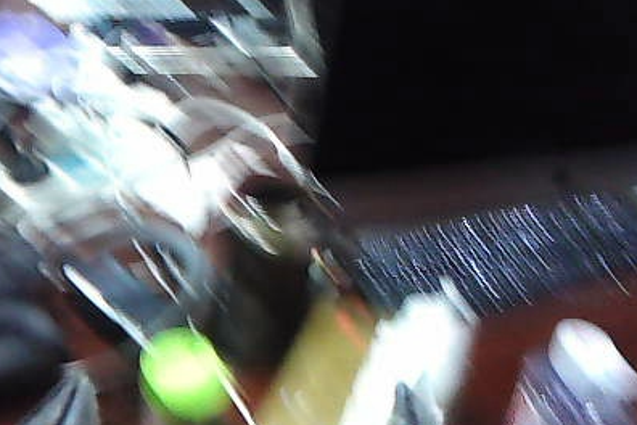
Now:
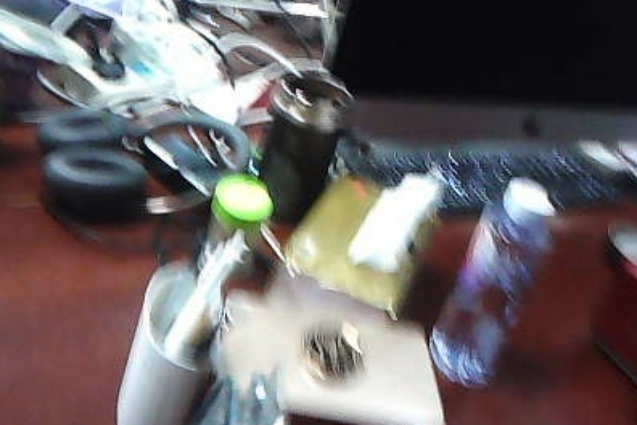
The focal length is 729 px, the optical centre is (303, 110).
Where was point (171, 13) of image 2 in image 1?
[114, 81]
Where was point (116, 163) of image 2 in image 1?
[14, 322]
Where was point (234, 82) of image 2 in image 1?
[189, 165]
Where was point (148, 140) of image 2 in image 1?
[70, 270]
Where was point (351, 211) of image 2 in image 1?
[336, 374]
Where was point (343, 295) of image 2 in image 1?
out of view
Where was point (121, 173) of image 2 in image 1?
[17, 340]
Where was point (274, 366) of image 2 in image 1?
out of view
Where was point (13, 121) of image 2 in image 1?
out of view
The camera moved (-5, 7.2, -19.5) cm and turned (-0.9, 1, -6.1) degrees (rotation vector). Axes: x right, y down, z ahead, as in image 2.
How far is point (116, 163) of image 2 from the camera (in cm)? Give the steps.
Match in image 1: (14, 322)
Lens distortion: small
With the camera's turn undone = (14, 322) rotated by (0.9, -1, 6.1) degrees = (-20, 279)
Shift in x = -20 - 116 = -136 px
Pixels from centre = -20 - 303 = -323 px
Depth = (focal length × move right - pixels from centre × move ahead) / shift = (729 × (-5) - (-323) × (-19.5)) / (-136) = (-3645 - 6298.5) / (-136) = -9943.5 / (-136) = 73.1 cm
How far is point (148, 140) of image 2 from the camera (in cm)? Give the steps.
Match in image 1: (70, 270)
Lens distortion: small
With the camera's turn undone = (70, 270) rotated by (0.9, -1, 6.1) degrees = (41, 233)
Shift in x = 41 - 148 = -107 px
Pixels from centre = 41 - 303 = -262 px
Depth = (focal length × move right - pixels from centre × move ahead) / shift = (729 × (-5) - (-262) × (-19.5)) / (-107) = (-3645 - 5109) / (-107) = -8754 / (-107) = 81.8 cm
